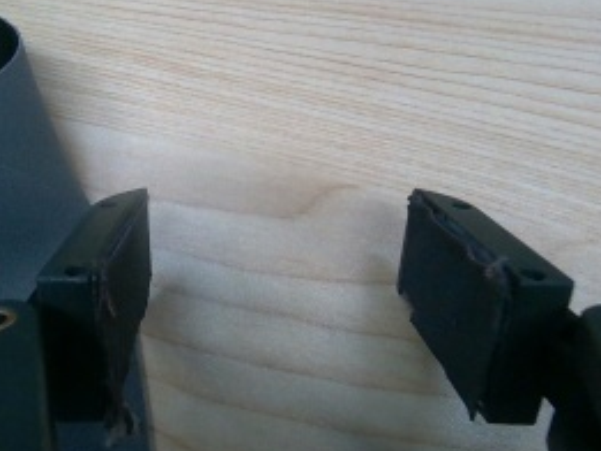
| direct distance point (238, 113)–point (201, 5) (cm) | 4.7 |
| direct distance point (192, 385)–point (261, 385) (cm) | 1.4 |
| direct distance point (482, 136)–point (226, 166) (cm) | 6.8 |
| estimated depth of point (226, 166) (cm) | 12.8 |
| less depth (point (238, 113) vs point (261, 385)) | point (261, 385) |
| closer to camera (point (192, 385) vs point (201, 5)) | point (192, 385) |
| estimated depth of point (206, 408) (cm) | 10.1 |
